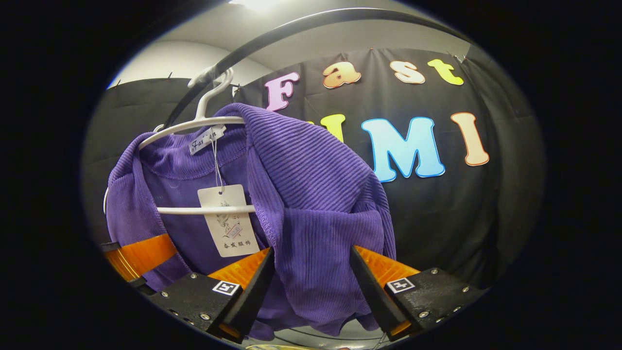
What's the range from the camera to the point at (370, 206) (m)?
0.144m
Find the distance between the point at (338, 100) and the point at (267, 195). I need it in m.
0.829m
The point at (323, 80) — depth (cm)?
78.0cm
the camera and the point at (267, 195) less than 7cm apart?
no
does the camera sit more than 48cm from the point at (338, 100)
yes
